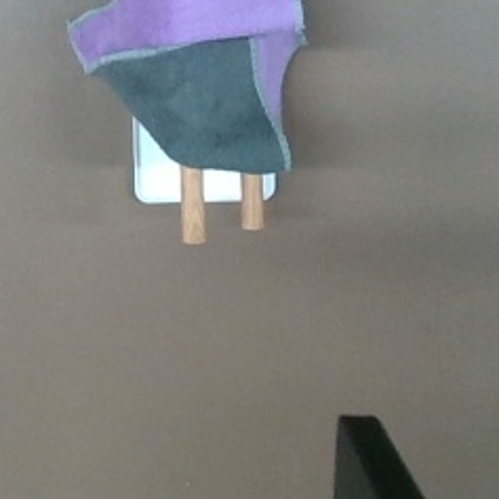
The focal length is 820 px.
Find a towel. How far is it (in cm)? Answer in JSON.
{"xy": [201, 30], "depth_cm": 47.0}
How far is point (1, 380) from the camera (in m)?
0.65
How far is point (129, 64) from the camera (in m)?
0.50
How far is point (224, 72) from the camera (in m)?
0.48
